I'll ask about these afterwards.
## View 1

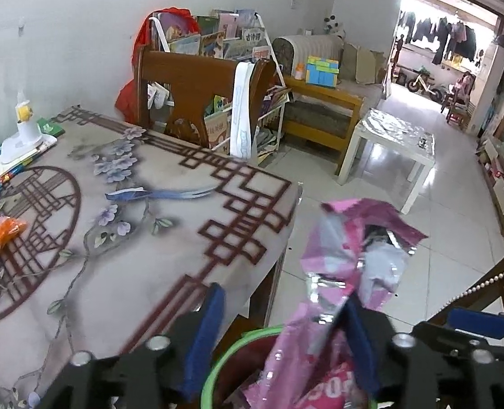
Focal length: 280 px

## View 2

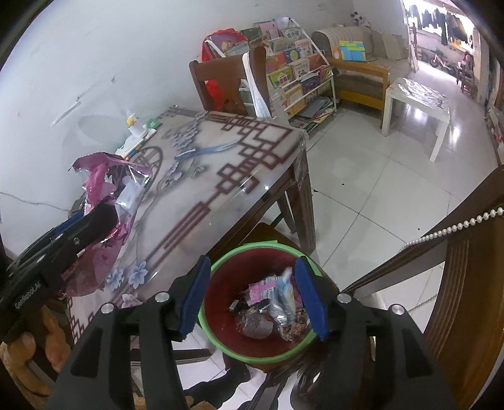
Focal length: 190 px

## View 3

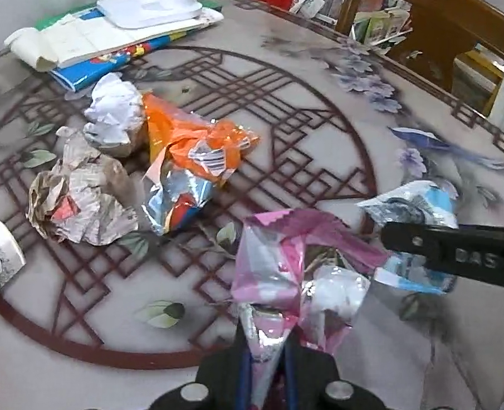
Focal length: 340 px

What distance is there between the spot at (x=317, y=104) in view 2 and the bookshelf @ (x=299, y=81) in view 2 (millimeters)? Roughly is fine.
Roughly 407 millimetres in a straight line.
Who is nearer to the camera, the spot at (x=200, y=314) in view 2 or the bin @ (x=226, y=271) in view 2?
That would be the spot at (x=200, y=314) in view 2.
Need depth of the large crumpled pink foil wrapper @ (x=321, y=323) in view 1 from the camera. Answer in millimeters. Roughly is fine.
About 108 millimetres from the camera.
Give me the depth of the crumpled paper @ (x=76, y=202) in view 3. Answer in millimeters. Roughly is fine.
I'd estimate 206 millimetres.
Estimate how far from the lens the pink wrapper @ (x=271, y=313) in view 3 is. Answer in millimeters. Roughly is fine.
It's 115 millimetres away.
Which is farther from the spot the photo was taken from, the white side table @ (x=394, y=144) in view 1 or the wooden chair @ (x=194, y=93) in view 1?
the white side table
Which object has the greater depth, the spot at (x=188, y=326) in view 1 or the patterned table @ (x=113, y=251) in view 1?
The patterned table @ (x=113, y=251) in view 1 is more distant.
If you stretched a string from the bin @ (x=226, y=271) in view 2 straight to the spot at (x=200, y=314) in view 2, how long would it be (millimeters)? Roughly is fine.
That's roughly 115 millimetres.
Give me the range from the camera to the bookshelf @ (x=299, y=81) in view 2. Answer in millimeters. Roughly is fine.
Depth: 1121 millimetres.
